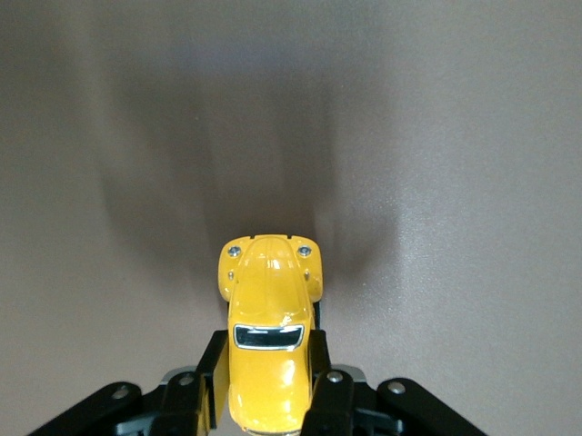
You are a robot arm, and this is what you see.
Prompt: dist pixel (491, 179) to pixel (160, 196) (inches)? Roughly is fine. Say it as you would aloud.
Response: six inches

Prompt: Where along the depth axis is the yellow beetle car @ (268, 349), counting from the camera (inches)? Roughly is fine. Say it as you would aloud.
Response: five inches

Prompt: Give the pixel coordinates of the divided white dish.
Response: divided white dish not visible

